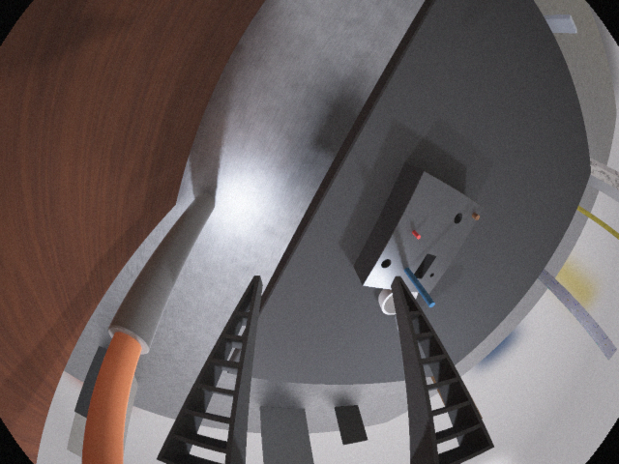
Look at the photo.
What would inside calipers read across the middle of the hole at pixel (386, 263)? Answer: roughly 0.013m
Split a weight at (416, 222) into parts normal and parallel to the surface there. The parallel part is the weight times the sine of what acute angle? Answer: roughly 0 degrees
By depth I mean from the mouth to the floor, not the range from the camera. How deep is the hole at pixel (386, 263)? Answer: roughly 0.011m
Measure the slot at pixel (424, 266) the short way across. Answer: roughly 0.019m
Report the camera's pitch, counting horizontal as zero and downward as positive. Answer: roughly 60 degrees
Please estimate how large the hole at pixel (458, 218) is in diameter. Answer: roughly 0.014m
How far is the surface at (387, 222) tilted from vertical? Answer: roughly 0 degrees
